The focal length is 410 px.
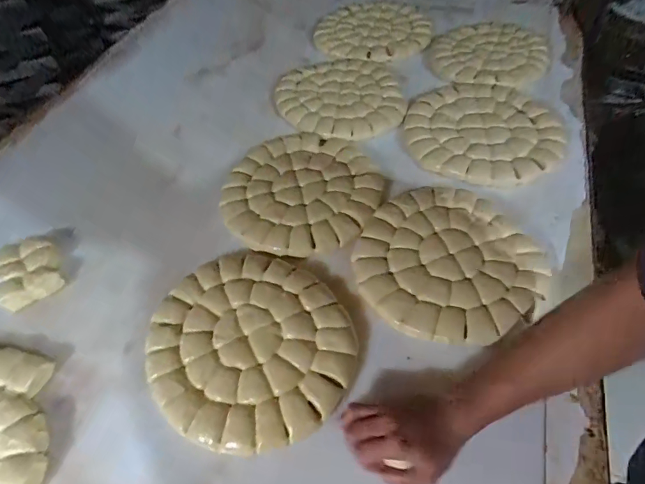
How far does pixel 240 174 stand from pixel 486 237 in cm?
45.2

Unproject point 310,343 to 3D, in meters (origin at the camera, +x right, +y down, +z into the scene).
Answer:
(-0.017, 0.139, 0.564)

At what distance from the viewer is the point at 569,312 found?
422mm

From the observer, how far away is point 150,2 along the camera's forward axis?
5.522 feet

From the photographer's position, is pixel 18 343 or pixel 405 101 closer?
pixel 18 343

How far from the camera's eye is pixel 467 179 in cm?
76.0

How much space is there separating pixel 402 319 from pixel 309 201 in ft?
0.879

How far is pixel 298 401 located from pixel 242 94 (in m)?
0.920

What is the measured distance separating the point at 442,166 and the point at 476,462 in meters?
0.501

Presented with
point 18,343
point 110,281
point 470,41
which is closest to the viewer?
point 18,343

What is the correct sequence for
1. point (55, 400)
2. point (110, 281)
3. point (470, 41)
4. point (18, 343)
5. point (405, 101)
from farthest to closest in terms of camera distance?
1. point (470, 41)
2. point (405, 101)
3. point (110, 281)
4. point (18, 343)
5. point (55, 400)

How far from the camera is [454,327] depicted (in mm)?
566

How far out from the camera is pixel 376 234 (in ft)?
2.213

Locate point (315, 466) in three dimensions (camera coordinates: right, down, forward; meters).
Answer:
(-0.008, 0.262, 0.482)

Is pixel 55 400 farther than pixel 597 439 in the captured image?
Yes

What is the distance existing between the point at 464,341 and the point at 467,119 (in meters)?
0.497

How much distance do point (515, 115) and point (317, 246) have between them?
53.0 centimetres

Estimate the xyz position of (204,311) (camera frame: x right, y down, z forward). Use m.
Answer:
(-0.172, 0.102, 0.603)

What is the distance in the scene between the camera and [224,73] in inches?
46.04

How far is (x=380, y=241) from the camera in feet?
2.187

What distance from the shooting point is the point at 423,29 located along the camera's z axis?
104.2cm

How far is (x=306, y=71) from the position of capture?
0.975 metres

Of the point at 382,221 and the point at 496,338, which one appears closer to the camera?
the point at 496,338
